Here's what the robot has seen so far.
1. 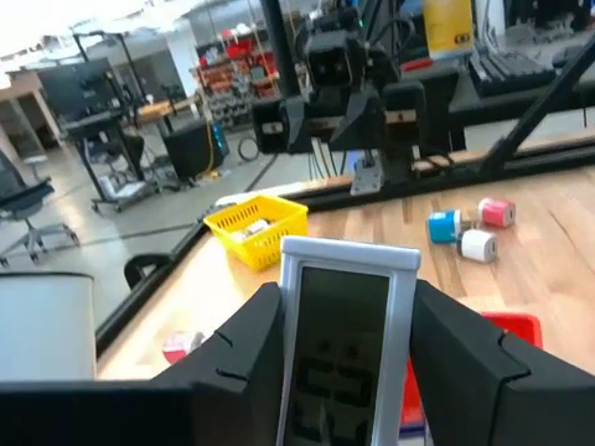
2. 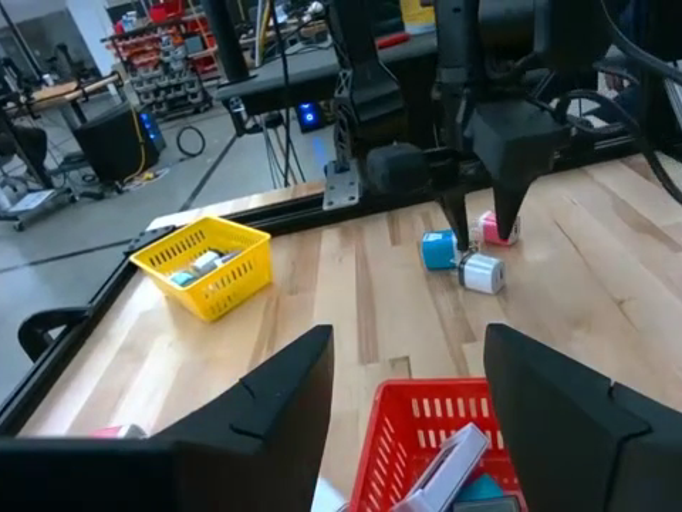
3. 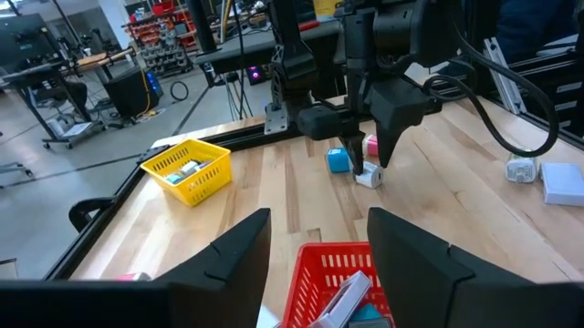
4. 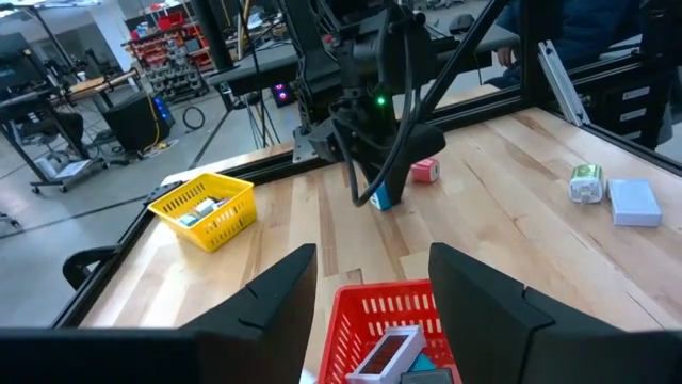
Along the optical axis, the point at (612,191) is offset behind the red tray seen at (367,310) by 7 cm.
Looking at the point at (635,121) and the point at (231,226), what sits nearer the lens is the point at (231,226).
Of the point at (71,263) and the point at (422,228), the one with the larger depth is the point at (71,263).
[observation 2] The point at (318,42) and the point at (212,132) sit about 417 cm from each other.
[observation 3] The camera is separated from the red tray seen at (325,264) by 28 cm.
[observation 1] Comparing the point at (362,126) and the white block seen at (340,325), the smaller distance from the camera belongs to the white block seen at (340,325).
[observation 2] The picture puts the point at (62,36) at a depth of 463 cm.
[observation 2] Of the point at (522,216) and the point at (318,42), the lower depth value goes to the point at (522,216).
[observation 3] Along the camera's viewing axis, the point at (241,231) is 8 cm out.
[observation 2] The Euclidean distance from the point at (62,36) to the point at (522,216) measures 545 cm.
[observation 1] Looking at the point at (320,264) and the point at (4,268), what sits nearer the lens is the point at (320,264).
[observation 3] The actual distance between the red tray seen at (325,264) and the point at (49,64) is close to 442 cm.
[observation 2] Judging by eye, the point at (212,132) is 496 cm from the camera.
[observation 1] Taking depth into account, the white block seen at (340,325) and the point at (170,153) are 449 cm apart.
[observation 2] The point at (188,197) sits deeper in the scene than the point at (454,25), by 323 cm.
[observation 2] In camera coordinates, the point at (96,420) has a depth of 41 cm.
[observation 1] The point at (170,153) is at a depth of 430 cm.
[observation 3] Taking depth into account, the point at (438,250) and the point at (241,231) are 5 cm apart.
